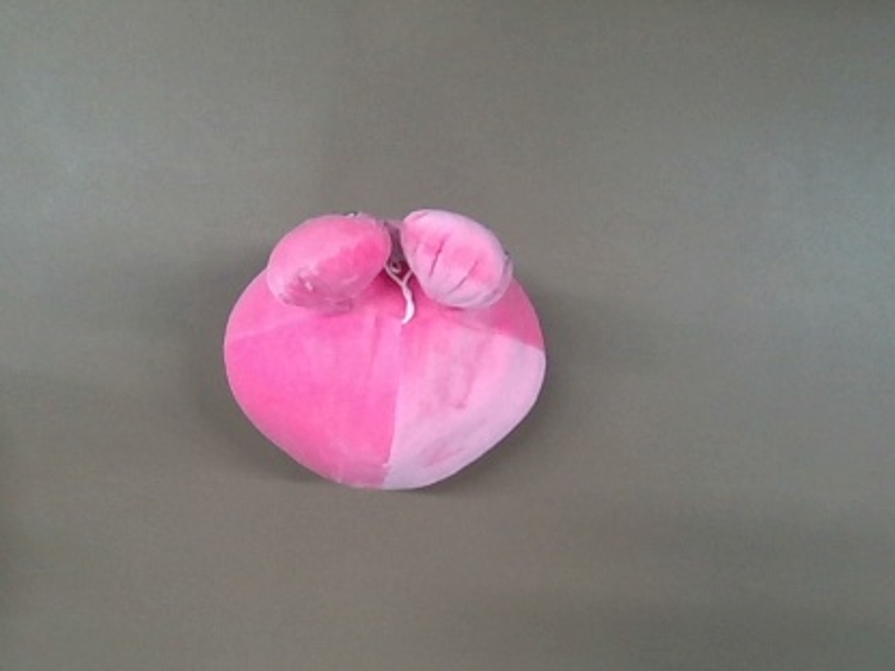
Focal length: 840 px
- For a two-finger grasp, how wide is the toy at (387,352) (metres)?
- 0.180 m
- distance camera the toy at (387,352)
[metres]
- 0.412 m
